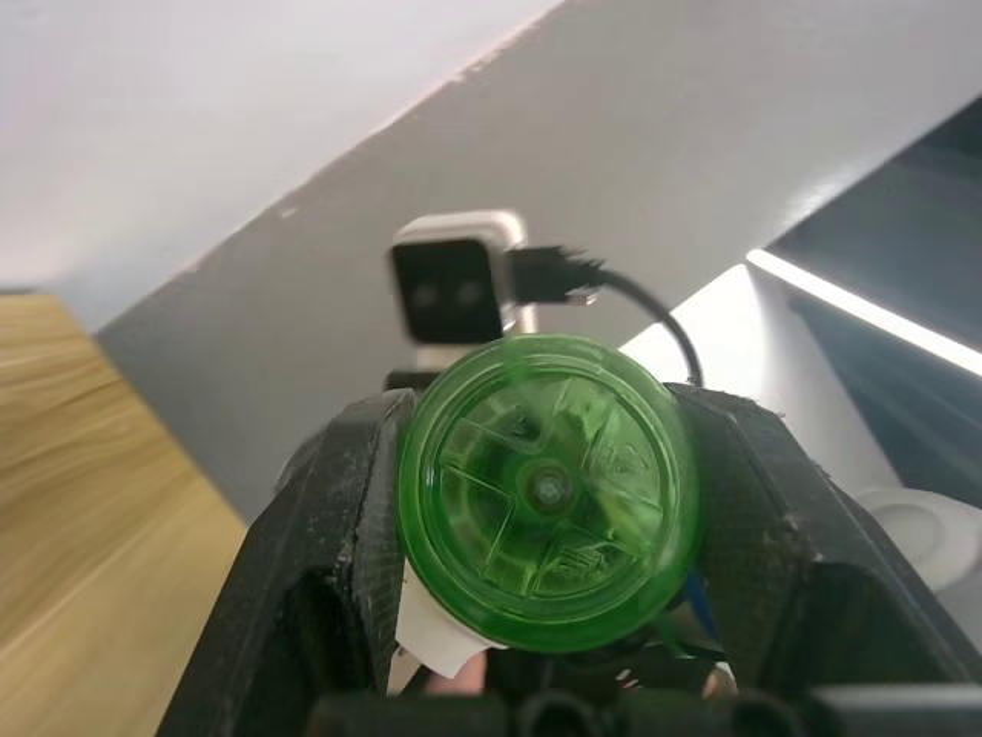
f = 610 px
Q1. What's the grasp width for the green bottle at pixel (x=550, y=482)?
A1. 4.1 centimetres

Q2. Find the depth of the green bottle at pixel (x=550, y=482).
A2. 8.4 centimetres

